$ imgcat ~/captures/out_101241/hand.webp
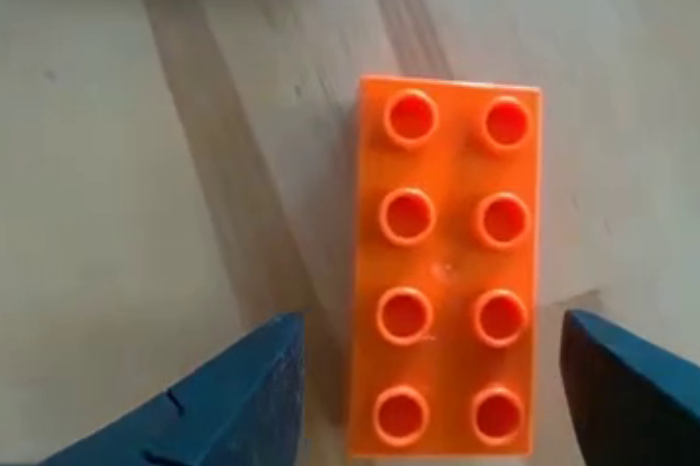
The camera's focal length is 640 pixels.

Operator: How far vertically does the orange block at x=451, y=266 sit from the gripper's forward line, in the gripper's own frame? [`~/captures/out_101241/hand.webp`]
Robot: 0.012 m up
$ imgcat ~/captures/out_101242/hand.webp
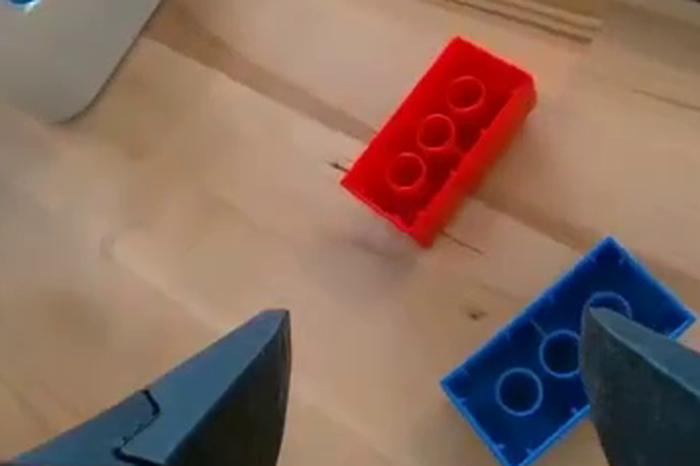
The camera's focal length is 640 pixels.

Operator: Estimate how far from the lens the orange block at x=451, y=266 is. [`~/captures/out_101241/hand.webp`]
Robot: 0.106 m
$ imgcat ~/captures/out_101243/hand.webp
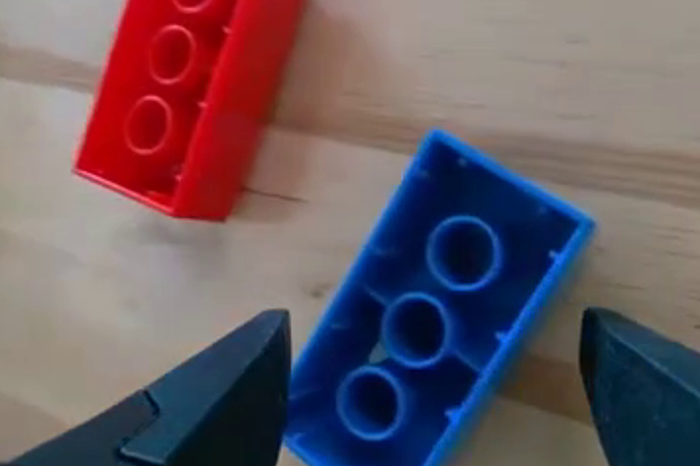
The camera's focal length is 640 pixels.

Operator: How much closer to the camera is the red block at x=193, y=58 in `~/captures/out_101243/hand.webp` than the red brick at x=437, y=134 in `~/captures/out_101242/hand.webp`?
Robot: 0.075 m
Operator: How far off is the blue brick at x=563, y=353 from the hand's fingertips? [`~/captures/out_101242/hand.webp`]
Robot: 0.083 m
